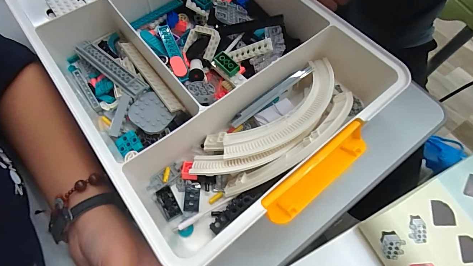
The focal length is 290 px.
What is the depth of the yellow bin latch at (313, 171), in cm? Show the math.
Edges: (265, 213), (363, 123)
Real span ~ 12.2 cm
Span in the image = sqrt((363 - 265)**2 + (213 - 123)**2) = 133 px
Distance = focal length * real span / span in the image = 290 * 12.2 / 133 = 26.6 cm
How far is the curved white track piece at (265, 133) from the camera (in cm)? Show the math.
Edges: (192, 174), (329, 61)
Real span ~ 19.7 cm
Span in the image = sqrt((329 - 192)**2 + (174 - 61)**2) = 178 px
Distance = focal length * real span / span in the image = 290 * 19.7 / 178 = 32.1 cm
